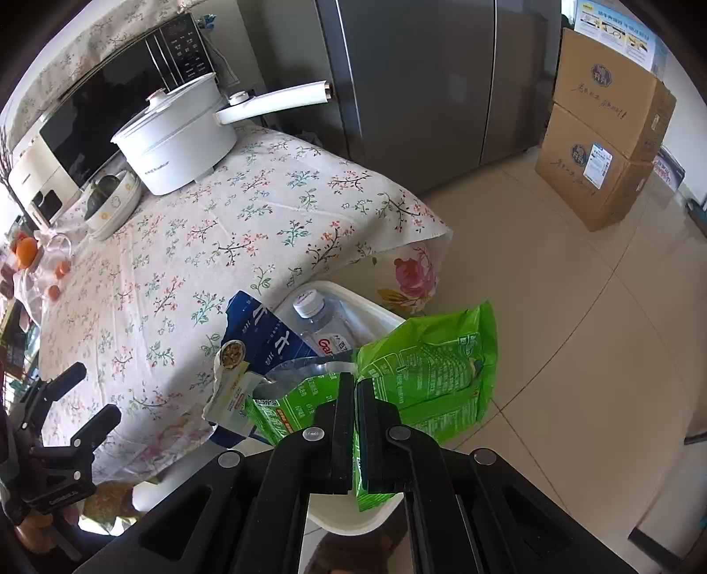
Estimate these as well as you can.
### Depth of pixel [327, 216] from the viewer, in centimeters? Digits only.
29.6

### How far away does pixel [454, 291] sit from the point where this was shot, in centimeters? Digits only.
57.7

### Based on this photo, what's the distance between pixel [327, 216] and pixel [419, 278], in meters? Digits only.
0.172

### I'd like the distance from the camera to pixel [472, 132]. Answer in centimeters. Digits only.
56.6

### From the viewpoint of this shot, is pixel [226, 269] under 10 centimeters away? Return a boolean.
false

